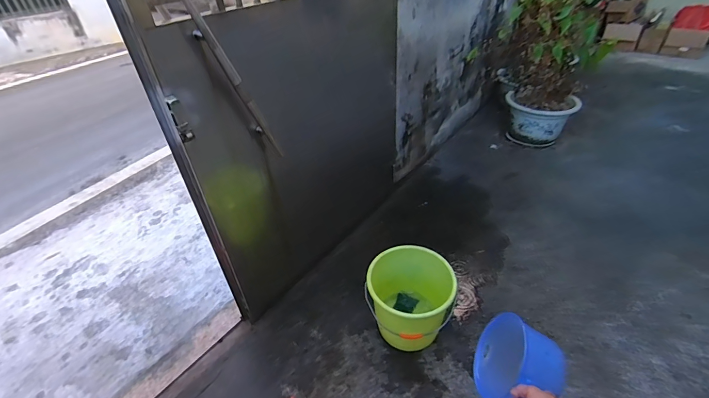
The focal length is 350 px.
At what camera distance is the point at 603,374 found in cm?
133.7

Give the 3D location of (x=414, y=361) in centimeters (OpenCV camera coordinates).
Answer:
(24.1, 64.9, 140.1)

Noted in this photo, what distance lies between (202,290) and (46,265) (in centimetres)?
95.7

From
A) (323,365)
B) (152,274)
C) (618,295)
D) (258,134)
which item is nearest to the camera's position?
(258,134)

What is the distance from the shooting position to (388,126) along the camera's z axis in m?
2.05

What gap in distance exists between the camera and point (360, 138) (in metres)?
2.09

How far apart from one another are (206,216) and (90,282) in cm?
106.1

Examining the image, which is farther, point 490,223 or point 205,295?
point 490,223

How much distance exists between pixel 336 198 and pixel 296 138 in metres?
0.45

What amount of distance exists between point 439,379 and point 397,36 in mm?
1563

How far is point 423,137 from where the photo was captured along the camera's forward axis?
2.37m

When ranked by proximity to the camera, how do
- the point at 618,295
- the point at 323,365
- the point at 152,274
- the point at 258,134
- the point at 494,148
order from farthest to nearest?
the point at 494,148 > the point at 152,274 > the point at 618,295 > the point at 323,365 > the point at 258,134

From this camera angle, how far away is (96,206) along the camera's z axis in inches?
88.66

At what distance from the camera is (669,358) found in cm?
137.3

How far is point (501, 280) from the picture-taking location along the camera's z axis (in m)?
1.67

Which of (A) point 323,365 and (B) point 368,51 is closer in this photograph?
(A) point 323,365

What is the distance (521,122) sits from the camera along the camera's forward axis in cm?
257.1

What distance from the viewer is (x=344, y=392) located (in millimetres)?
1325

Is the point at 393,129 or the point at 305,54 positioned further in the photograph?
the point at 393,129

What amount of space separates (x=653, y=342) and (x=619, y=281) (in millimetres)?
288

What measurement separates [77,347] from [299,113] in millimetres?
1502

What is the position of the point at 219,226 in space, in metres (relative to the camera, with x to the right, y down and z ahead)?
(-0.480, 0.096, 1.246)

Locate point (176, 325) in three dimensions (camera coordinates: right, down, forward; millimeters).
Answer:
(-788, 560, 1553)
